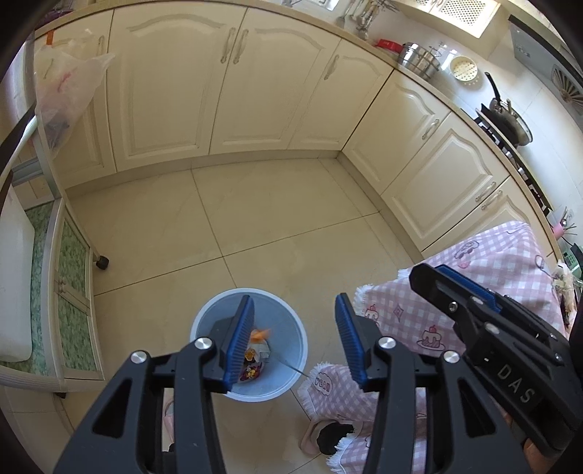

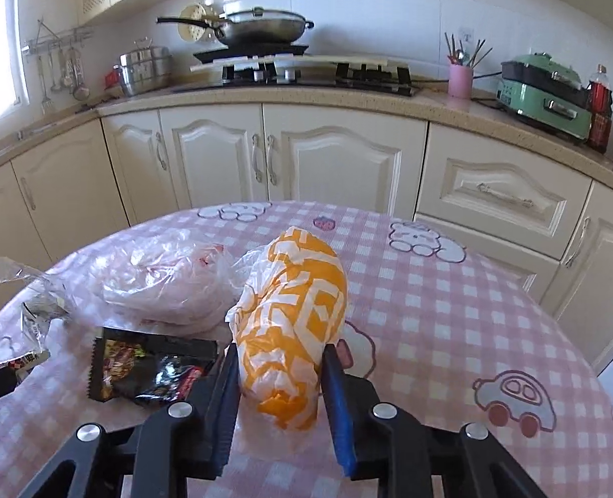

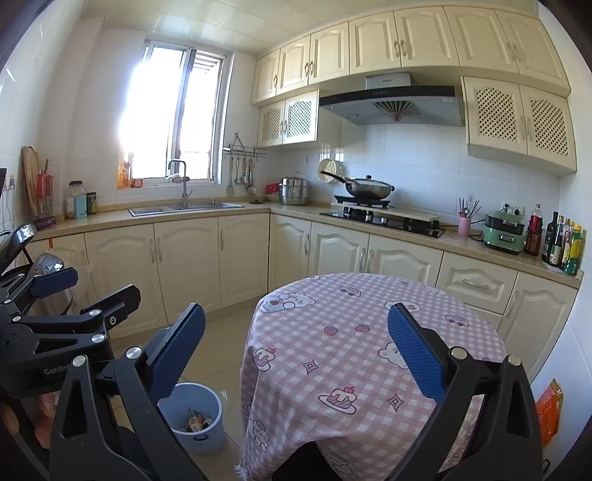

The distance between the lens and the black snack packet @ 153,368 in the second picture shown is 0.159 meters.
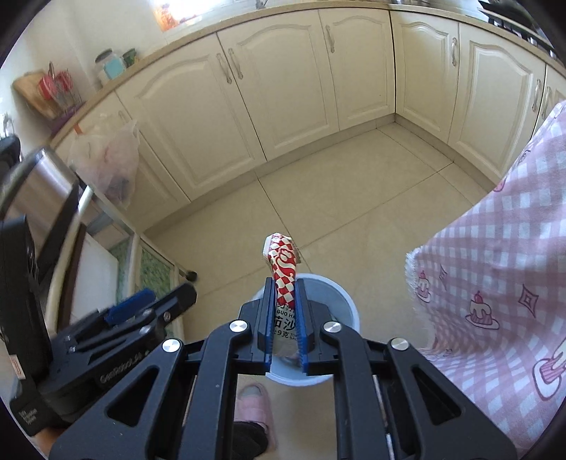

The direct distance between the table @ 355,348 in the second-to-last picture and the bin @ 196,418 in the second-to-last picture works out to 0.796 meters.
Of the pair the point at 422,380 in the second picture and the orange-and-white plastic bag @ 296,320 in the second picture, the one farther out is the point at 422,380 in the second picture.
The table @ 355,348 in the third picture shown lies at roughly 0.361 meters from the camera.
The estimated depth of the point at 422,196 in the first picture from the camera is 1.015 meters.
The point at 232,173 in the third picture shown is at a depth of 2.028 meters.
